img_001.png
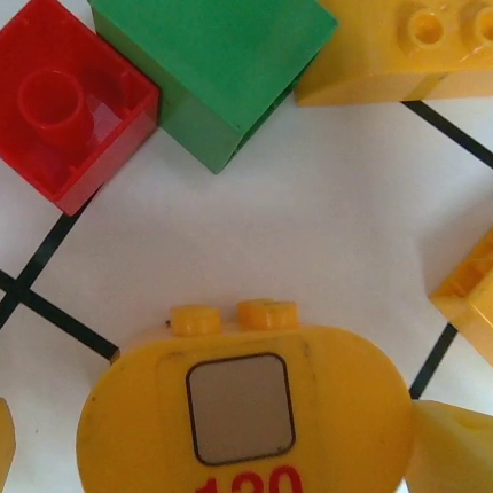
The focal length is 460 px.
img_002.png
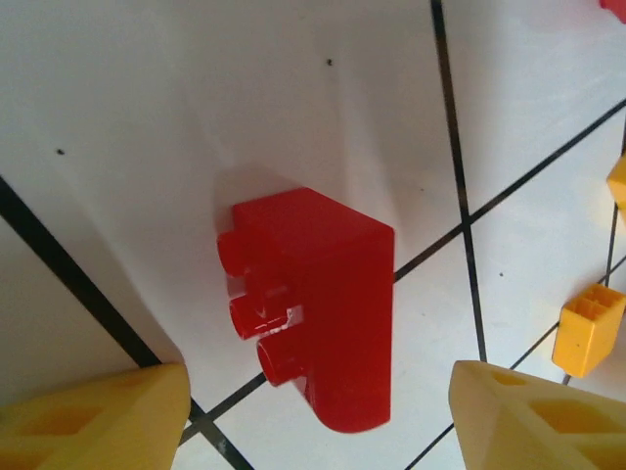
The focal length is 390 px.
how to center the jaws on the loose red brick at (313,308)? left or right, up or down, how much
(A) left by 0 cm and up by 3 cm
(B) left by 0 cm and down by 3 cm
(A) left by 0 cm and up by 3 cm
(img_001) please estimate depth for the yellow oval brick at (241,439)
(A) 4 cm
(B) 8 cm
(B) 8 cm
